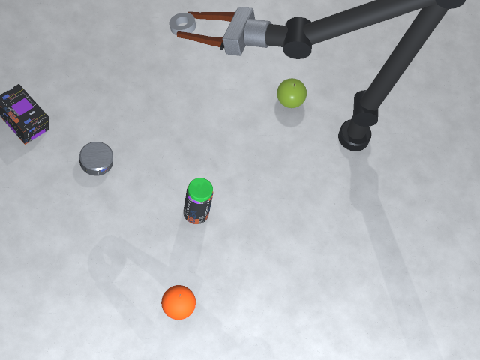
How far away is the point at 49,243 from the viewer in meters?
2.458

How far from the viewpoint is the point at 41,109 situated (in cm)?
256.6

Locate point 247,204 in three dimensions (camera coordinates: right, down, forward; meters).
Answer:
(0.018, 0.062, 2.579)

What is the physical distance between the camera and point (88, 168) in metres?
2.537

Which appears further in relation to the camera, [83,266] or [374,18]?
[83,266]

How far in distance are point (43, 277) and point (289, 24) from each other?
2.726 feet

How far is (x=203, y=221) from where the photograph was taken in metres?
2.526

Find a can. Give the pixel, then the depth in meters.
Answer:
(96, 158), 2.549 meters

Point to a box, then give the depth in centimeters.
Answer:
(22, 114), 255.3 centimeters

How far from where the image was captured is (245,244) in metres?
2.523

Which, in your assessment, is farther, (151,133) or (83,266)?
(151,133)

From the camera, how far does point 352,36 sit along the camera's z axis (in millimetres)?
2889

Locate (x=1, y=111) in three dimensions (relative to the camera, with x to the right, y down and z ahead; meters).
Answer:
(-0.605, -0.174, 2.575)

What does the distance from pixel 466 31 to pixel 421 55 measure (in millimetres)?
173

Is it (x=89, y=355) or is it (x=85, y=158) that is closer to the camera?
(x=89, y=355)

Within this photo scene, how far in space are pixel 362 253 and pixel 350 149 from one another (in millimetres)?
299

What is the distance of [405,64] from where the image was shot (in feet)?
7.814

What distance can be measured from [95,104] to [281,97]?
0.492 metres

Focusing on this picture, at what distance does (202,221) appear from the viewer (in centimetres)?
252.1
